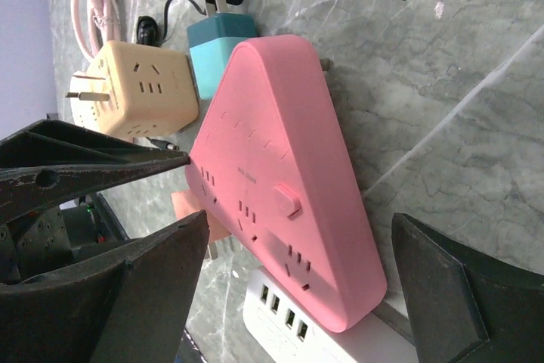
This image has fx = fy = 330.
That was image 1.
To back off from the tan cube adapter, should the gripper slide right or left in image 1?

right

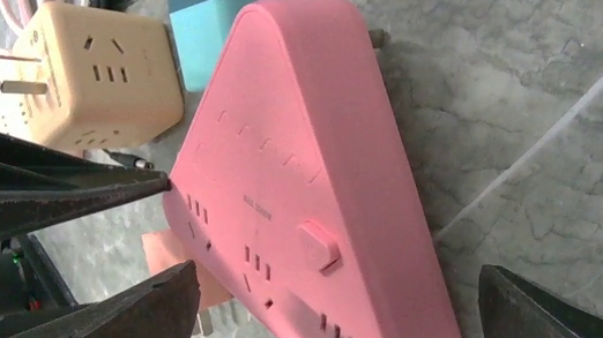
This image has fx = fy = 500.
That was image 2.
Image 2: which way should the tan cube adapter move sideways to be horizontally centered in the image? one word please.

right

